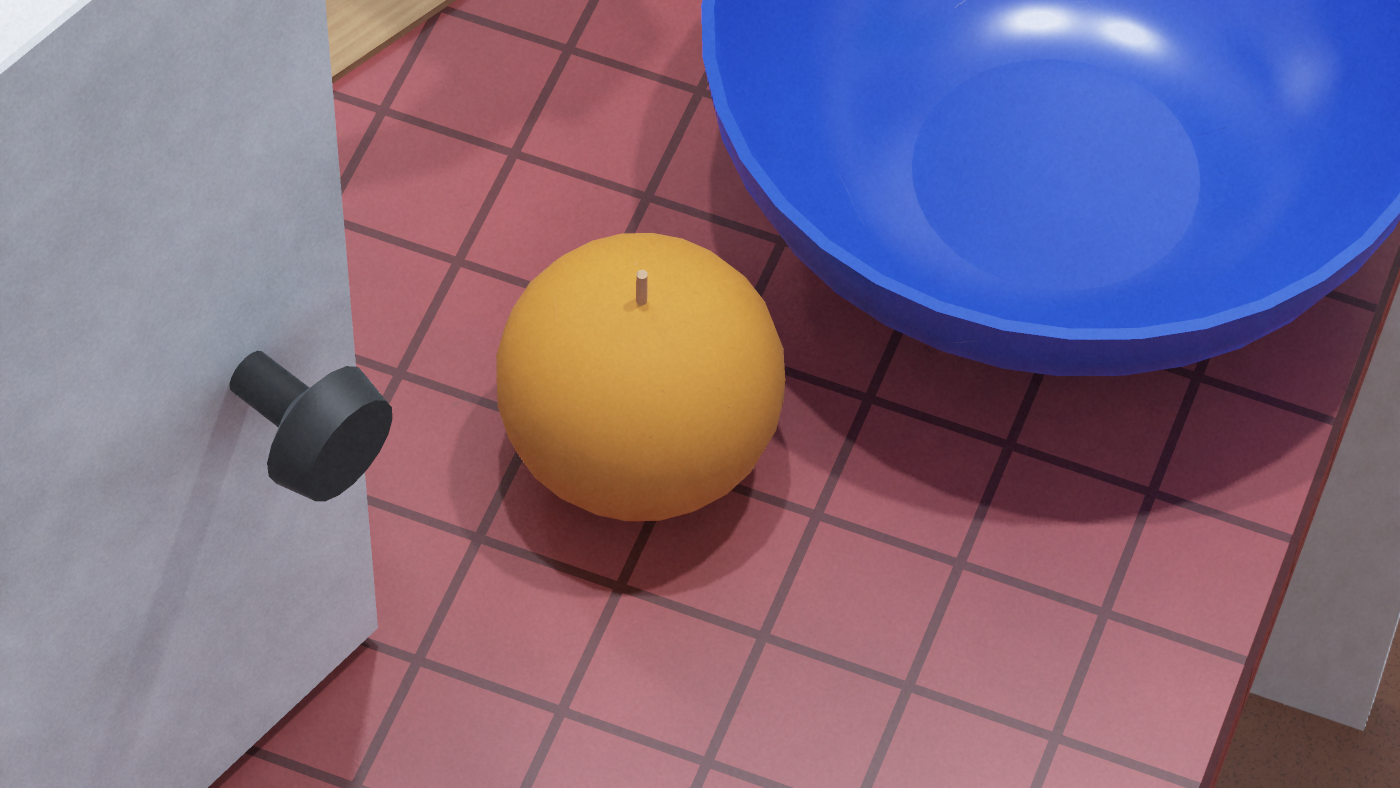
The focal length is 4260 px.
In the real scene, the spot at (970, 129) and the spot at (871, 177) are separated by 3.0 cm, point to point.
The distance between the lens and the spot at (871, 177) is 103.8 cm.
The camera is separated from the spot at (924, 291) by 101.6 cm.
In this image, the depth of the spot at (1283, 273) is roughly 100.9 cm.
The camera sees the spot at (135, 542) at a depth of 84.4 cm.
